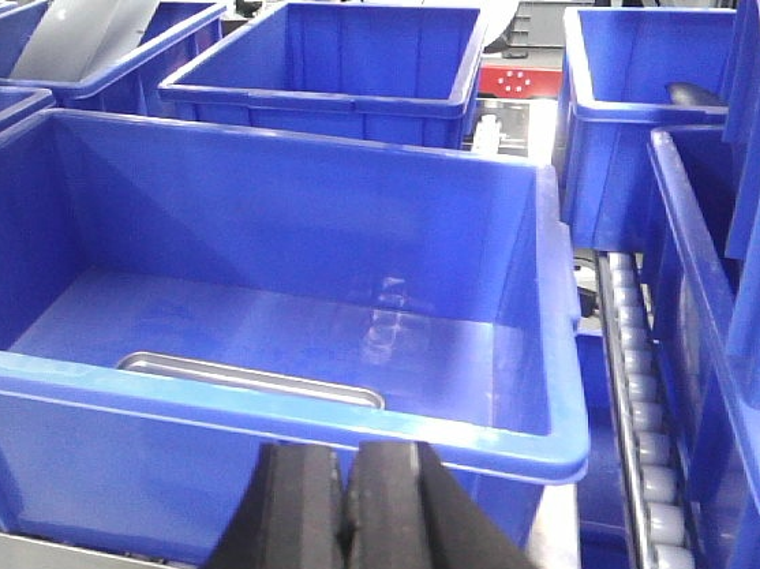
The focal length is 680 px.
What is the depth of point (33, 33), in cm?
97.9
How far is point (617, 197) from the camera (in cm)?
72.8
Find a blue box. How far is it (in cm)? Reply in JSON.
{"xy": [359, 71], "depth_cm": 112.6}
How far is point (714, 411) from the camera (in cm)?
42.9
